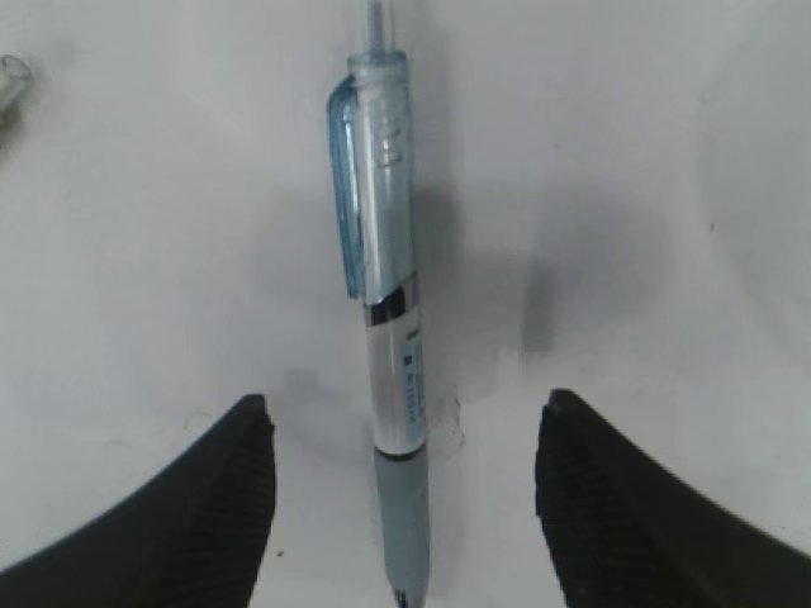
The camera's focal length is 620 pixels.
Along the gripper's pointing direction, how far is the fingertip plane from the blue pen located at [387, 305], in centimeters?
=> 1.3 cm more.
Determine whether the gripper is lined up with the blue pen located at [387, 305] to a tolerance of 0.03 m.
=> yep
